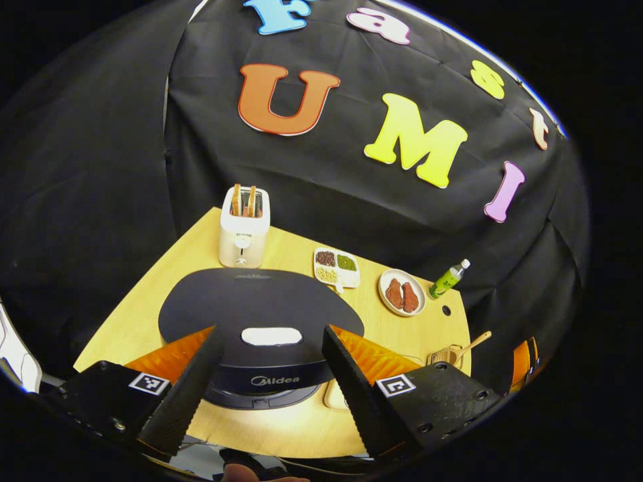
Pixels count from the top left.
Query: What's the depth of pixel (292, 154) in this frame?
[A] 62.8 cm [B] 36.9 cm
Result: A
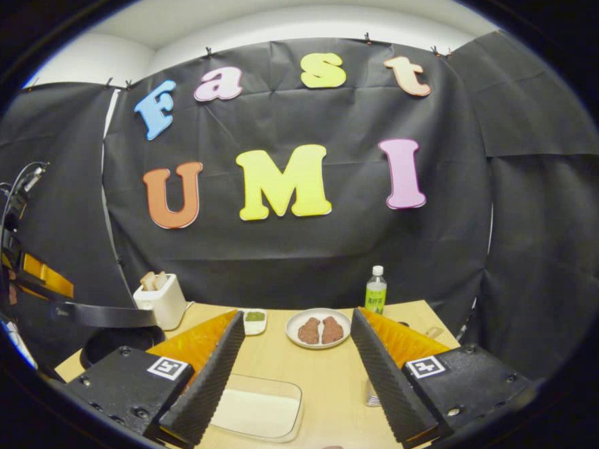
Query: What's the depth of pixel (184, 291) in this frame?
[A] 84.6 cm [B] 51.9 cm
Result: A
